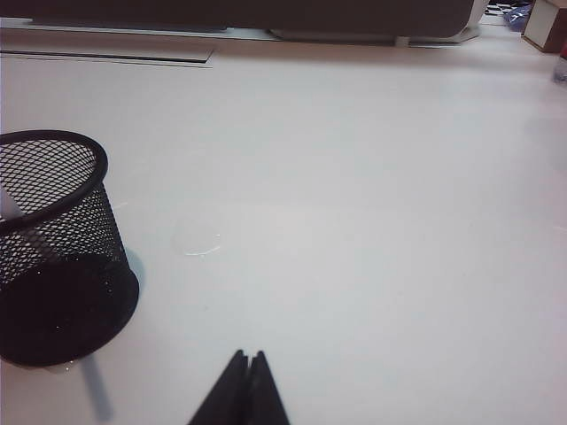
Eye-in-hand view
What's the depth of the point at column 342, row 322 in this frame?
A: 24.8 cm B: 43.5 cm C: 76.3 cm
A: 24.8 cm
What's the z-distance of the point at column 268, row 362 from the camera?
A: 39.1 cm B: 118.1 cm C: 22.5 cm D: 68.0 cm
C: 22.5 cm
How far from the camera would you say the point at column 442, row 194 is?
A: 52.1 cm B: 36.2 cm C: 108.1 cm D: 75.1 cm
B: 36.2 cm
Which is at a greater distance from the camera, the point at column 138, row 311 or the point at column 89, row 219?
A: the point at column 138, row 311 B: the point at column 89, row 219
A: the point at column 138, row 311
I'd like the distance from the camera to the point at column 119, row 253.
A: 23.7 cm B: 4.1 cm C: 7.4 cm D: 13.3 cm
A: 23.7 cm
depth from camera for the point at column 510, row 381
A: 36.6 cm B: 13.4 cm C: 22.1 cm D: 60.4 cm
C: 22.1 cm
